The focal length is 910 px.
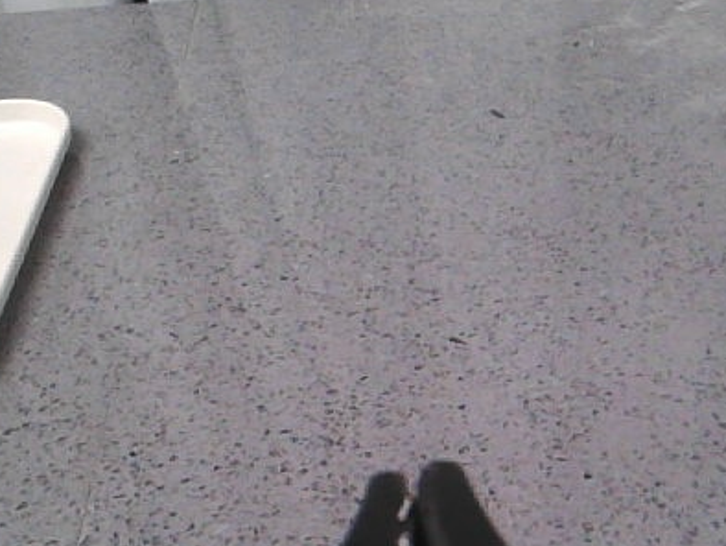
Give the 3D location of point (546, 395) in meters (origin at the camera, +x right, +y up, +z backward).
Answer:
(0.061, -0.041, -0.300)

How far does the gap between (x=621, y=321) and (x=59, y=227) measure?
24.0 centimetres

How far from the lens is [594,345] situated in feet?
1.04

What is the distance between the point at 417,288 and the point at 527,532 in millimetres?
118

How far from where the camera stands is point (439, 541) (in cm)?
9.1

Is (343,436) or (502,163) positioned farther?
(502,163)

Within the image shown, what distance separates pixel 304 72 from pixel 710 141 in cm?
22.1

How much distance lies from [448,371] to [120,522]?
11.6 cm

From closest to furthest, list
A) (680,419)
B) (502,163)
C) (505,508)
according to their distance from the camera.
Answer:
1. (505,508)
2. (680,419)
3. (502,163)

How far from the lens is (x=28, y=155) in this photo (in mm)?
446

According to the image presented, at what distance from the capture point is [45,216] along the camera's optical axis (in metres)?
0.41

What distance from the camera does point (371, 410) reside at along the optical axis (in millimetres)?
301

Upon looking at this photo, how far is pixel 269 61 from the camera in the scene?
0.53 m

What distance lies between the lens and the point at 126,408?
0.31m

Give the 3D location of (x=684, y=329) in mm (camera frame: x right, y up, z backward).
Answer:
(115, -20, -321)

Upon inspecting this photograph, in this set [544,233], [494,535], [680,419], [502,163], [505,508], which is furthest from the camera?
[502,163]

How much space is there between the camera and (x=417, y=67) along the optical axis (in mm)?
508

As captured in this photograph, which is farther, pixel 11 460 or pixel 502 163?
pixel 502 163

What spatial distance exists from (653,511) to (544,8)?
1.261 ft

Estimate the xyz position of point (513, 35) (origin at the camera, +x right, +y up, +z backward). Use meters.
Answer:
(0.089, 0.139, -0.534)

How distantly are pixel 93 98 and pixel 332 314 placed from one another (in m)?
0.23

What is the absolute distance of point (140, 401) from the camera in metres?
0.31

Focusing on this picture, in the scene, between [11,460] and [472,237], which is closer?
[11,460]
